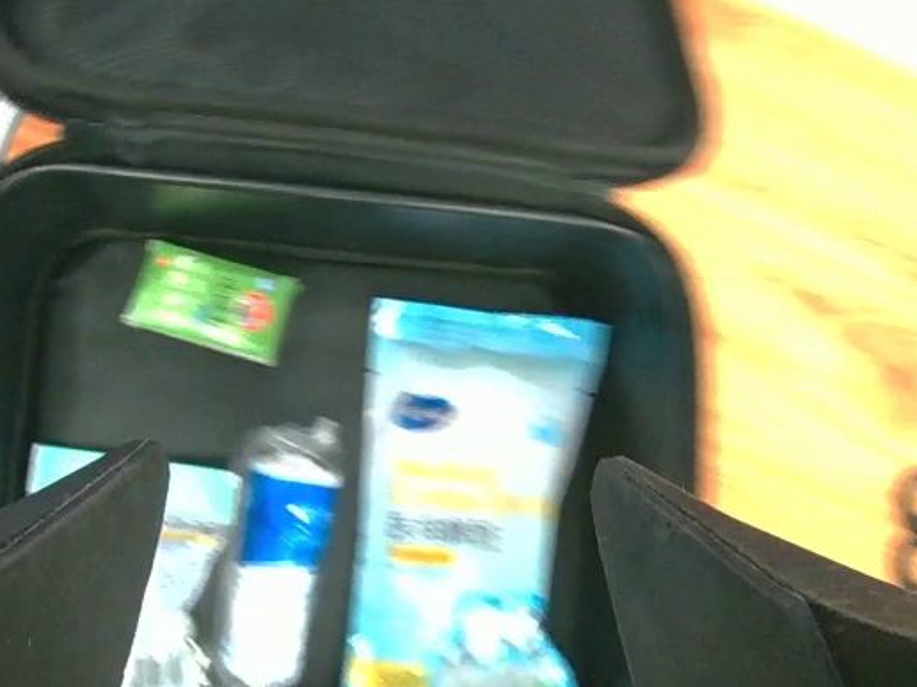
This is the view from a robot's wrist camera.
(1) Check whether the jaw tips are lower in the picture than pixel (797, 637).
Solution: no
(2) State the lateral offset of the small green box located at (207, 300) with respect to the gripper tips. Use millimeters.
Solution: left: 68 millimeters
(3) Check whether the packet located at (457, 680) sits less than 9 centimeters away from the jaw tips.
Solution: no
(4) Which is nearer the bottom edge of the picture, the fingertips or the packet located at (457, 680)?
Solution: the packet located at (457, 680)
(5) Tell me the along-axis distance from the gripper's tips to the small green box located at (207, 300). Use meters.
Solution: about 0.13 meters
